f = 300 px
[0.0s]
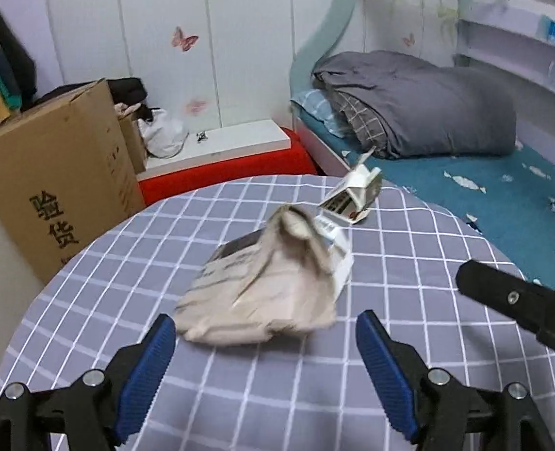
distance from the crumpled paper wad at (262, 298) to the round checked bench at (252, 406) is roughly 7.8 cm
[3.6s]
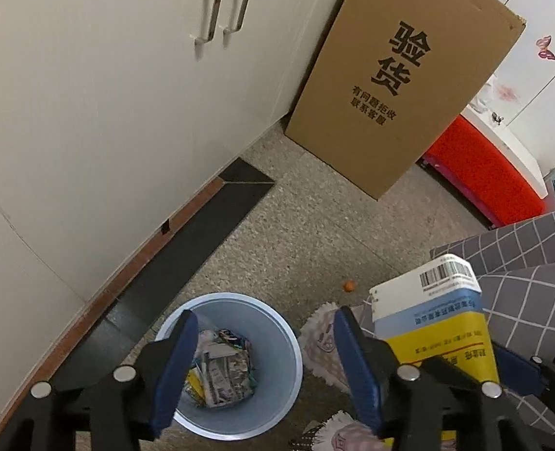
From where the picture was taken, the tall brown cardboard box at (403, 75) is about 72.1 cm away.
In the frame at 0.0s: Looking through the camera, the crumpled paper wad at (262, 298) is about 18.8 cm away.
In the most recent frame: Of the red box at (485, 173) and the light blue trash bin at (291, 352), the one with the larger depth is the red box.
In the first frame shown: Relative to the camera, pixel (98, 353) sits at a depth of 20.7 cm.
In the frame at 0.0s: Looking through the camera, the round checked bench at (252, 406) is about 17.8 cm away.
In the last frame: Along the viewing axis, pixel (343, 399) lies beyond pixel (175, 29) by 38.4 cm.
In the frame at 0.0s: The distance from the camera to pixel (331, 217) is 33.4 cm.
